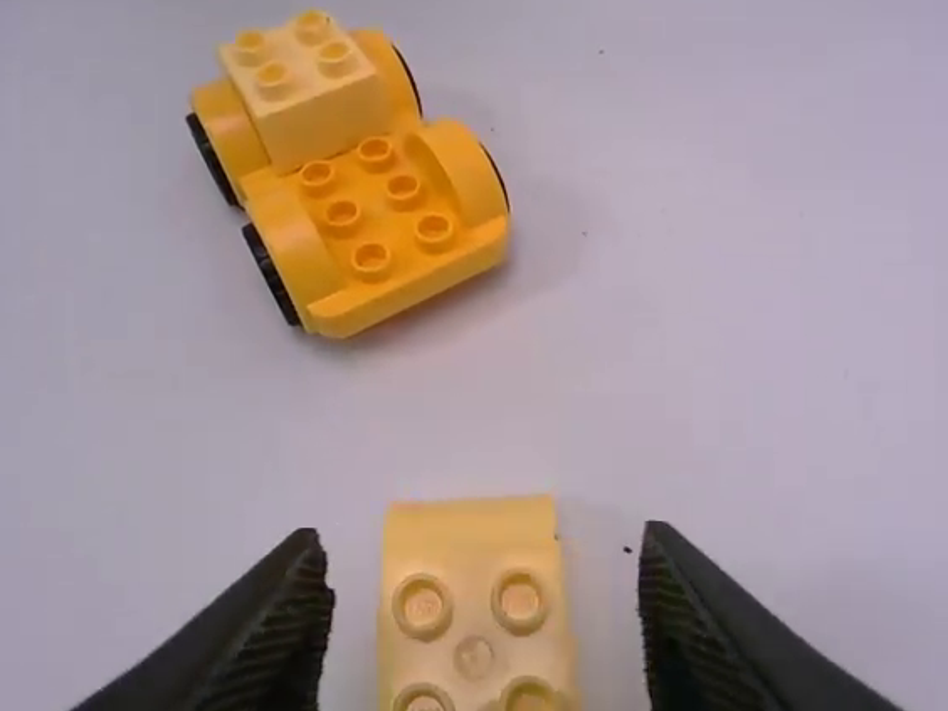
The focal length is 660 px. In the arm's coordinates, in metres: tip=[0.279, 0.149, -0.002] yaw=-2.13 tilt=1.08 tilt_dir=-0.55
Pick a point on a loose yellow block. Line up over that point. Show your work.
Loose yellow block: at (474, 558)
Where the gripper would land: (487, 587)
Offset right in the picture: about -0.003 m
Offset up in the picture: about 0.004 m
Picture right, in the arm's axes = (cos(yaw), sin(yaw)) = (cos(-2.13), sin(-2.13)) = (-0.531, -0.848)
Picture up, in the arm's axes = (-sin(yaw), cos(yaw)) = (0.848, -0.531)
Move = offset right * picture right + offset up * picture up = -0.003 * (-0.531, -0.848) + 0.004 * (0.848, -0.531) = (0.005, 0.000) m
Goal = tip + move = (0.279, 0.149) + (0.005, 0.000) = (0.284, 0.149) m
Length of the move = sqrt(0.005^2 + 0.000^2) = 0.005 m
Lined up to begin with (within 0.02 m)? 0.005 < 0.02, so yes
